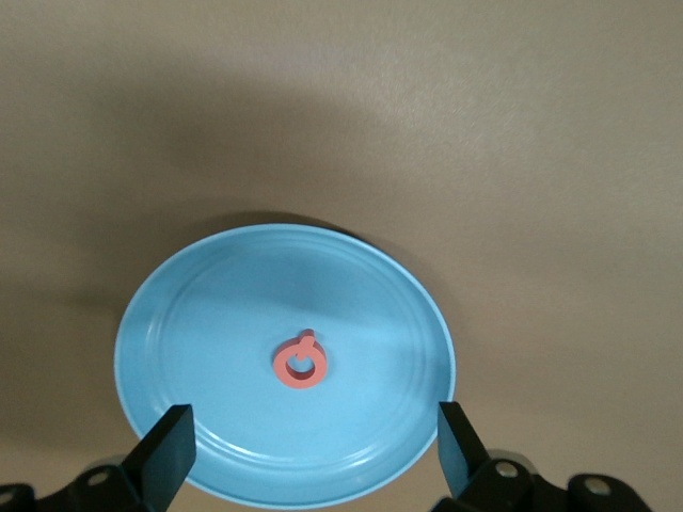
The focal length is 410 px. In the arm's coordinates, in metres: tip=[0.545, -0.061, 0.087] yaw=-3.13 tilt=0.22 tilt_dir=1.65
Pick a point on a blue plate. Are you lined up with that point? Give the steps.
Blue plate: pixel (205, 325)
Spot straight below the gripper: (321, 310)
Offset right in the image ≈ -0.070 m
Offset up in the image ≈ -0.009 m
Image right, in the arm's axes = (cos(yaw), sin(yaw)) = (cos(-3.13), sin(-3.13)) = (-1.000, -0.012)
Image up, in the arm's axes = (-sin(yaw), cos(yaw)) = (0.012, -1.000)
Move = offset right · image right + offset up · image up = -0.070 · (-1.000, -0.012) + (-0.009) · (0.012, -1.000) = (0.070, 0.010) m
Target = tip + move = (0.545, -0.061) + (0.070, 0.010) = (0.615, -0.051) m
Distance to move = √(0.070² + 0.010²) = 0.071 m
Lined up (within 0.02 m)? 0.071 ≥ 0.02, so no
